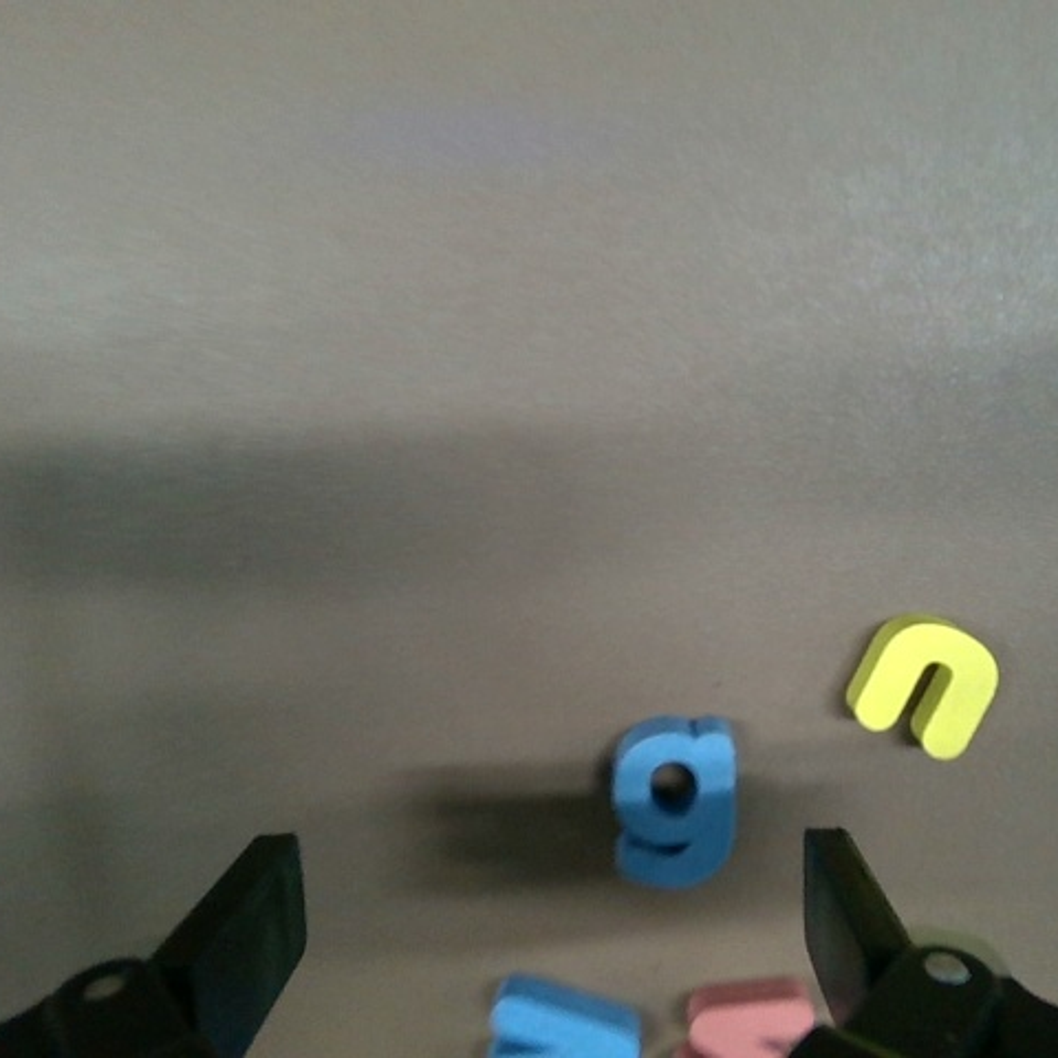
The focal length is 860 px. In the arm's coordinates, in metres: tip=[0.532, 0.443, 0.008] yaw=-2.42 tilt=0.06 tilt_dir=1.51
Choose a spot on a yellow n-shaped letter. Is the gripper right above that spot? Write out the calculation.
Yellow n-shaped letter: at (918, 640)
Where the gripper would land: (559, 818)
Gap right in the image: about 0.069 m
Gap up in the image: about 0.039 m
Image right, in the arm's axes = (cos(yaw), sin(yaw)) = (cos(-2.42), sin(-2.42)) = (-0.751, -0.661)
Image up, in the arm's axes = (-sin(yaw), cos(yaw)) = (0.661, -0.751)
Move = gap right * image right + gap up * image up = 0.069 * (-0.751, -0.661) + 0.039 * (0.661, -0.751) = (-0.026, -0.075) m
Target = tip + move = (0.532, 0.443) + (-0.026, -0.075) = (0.506, 0.368) m
Distance to move = sqrt((-0.026)^2 + (-0.075)^2) = 0.079 m
Lined up (within 0.02 m)? 0.079 >= 0.02, so no
